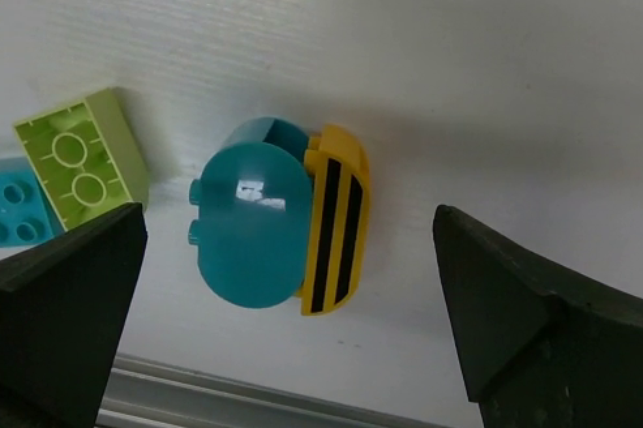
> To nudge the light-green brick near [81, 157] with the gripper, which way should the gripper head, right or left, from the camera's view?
left
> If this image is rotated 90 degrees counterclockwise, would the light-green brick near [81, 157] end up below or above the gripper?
below
